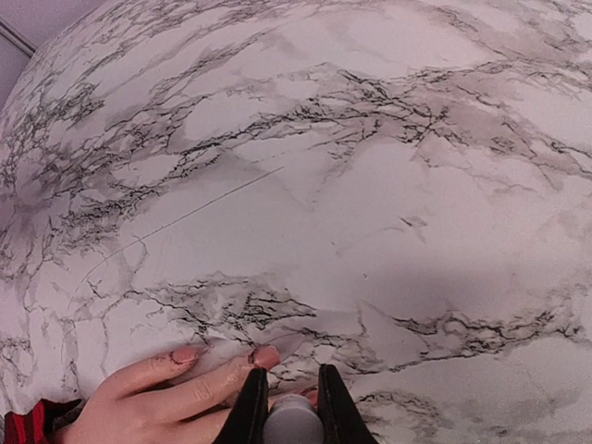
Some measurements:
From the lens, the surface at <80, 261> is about 23 cm away.
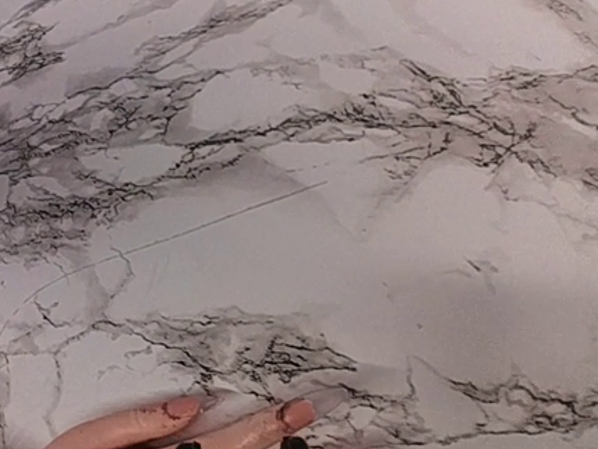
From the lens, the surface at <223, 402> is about 20 cm away.
